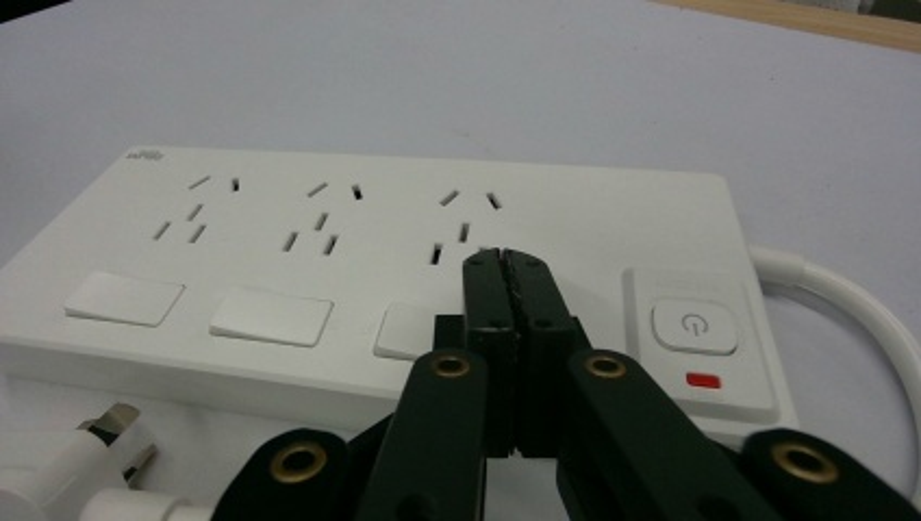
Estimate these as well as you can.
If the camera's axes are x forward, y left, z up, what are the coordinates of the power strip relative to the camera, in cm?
12.9, 6.1, -0.5
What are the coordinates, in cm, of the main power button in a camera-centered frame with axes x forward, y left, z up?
10.7, -5.3, -1.4
